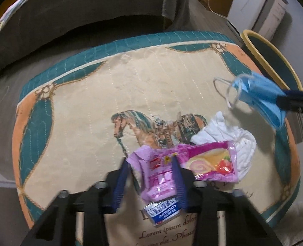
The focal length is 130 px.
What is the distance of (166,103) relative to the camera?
6.34 inches

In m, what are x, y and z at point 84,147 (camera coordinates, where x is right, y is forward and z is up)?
(-0.080, 0.138, -0.028)

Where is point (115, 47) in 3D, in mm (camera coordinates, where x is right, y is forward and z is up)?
(-60, 187, 129)

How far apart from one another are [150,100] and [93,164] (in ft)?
0.337

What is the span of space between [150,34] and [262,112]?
0.725ft

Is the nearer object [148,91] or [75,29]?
[148,91]

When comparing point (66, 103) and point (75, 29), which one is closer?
point (66, 103)

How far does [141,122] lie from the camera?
15.1cm

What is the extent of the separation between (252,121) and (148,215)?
0.187 metres

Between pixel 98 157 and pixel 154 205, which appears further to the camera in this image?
pixel 98 157

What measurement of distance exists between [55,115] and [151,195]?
0.540 ft

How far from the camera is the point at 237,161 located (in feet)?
0.384

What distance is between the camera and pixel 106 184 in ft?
0.244

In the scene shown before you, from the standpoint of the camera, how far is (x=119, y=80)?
17.0cm

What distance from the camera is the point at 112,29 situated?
1.990ft

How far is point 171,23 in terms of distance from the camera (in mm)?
446

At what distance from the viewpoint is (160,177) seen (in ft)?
0.357

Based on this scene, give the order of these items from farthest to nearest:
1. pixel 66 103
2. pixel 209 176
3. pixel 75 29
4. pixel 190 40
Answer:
pixel 75 29 > pixel 190 40 > pixel 66 103 > pixel 209 176

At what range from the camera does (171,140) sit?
145 mm

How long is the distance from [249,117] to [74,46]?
833mm

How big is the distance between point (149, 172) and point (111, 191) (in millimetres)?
42

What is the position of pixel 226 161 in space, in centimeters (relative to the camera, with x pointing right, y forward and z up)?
(7.6, 11.2, -3.8)

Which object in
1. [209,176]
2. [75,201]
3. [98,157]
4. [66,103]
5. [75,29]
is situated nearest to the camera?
[75,201]
